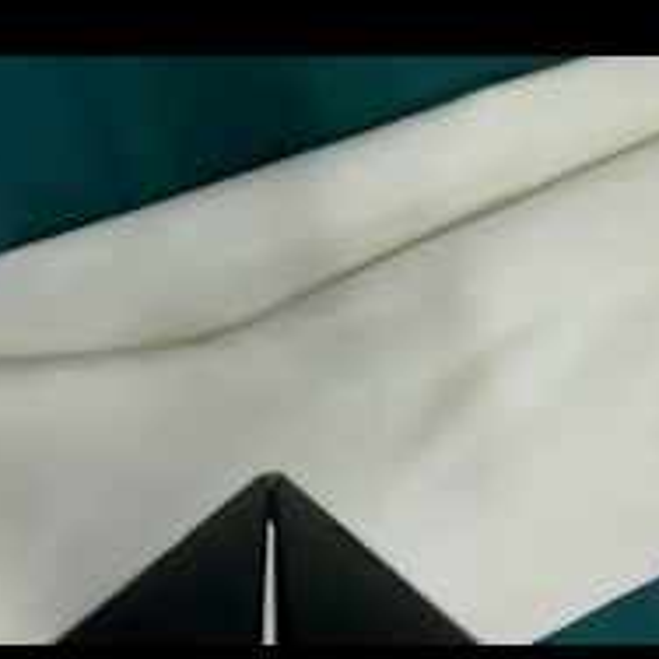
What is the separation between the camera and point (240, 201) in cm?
23.0

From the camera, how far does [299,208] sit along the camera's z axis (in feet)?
0.77

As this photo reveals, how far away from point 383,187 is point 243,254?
4.5 centimetres

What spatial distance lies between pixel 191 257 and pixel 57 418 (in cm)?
5.7

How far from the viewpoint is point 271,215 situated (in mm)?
233

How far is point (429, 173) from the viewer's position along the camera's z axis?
0.806ft

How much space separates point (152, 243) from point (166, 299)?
0.052ft

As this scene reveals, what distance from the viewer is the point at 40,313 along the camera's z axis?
0.720ft

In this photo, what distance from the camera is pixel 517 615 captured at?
0.27 meters

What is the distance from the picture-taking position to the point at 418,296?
248 millimetres

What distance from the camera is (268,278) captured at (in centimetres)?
23.7

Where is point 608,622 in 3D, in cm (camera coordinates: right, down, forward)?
(9.6, 10.1, 29.2)

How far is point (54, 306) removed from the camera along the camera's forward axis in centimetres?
22.0

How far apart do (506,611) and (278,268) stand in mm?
131

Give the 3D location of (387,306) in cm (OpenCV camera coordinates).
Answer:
(1.7, -0.7, 24.6)

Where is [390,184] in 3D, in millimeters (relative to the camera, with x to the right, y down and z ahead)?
(17, -41, 243)

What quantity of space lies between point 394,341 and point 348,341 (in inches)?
0.53

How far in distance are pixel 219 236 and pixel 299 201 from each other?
0.03 m
